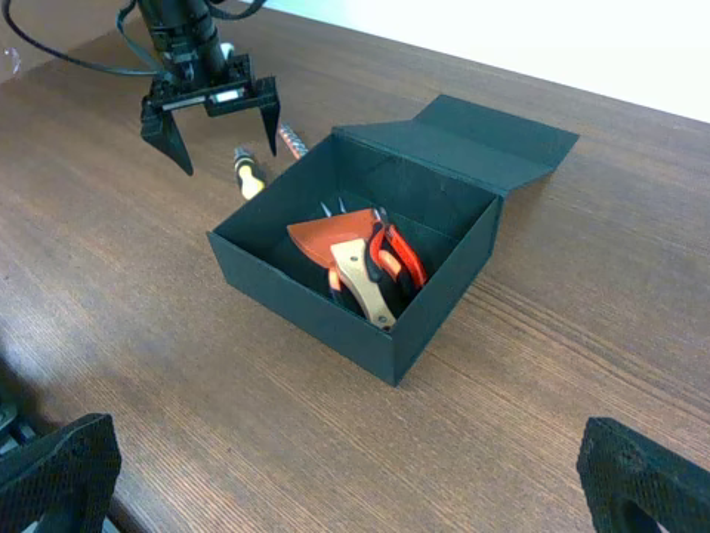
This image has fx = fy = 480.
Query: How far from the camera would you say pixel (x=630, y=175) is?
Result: 558 mm.
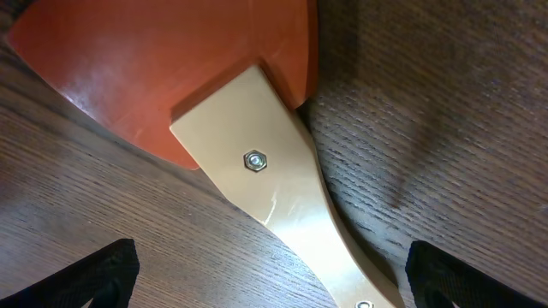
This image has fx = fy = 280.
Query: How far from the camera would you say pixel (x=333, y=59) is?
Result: 90 mm.
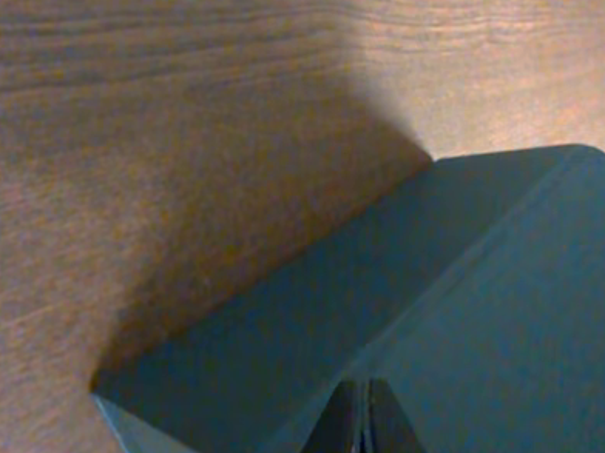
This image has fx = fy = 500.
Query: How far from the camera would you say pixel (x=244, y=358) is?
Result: 145 mm.
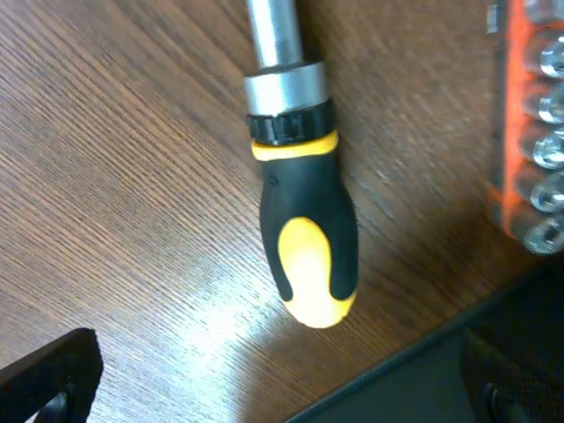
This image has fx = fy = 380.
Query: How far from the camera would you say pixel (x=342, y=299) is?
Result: 121 mm.
